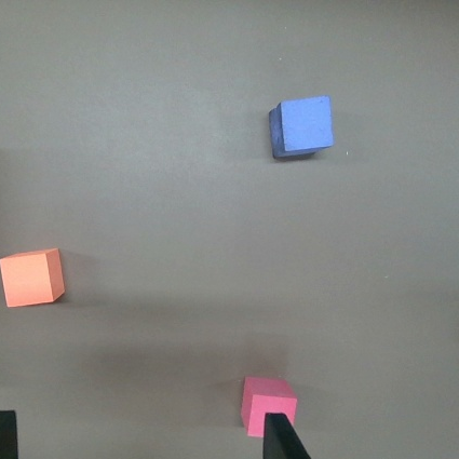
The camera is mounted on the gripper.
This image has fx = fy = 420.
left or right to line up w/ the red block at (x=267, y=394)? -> Going by the photo, right.
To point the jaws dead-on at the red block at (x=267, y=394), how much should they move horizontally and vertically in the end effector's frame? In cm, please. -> You'd move 13.9 centimeters right and 14.3 centimeters down.
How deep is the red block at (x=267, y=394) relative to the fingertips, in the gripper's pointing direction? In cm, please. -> 37.5 centimeters in the pointing direction.
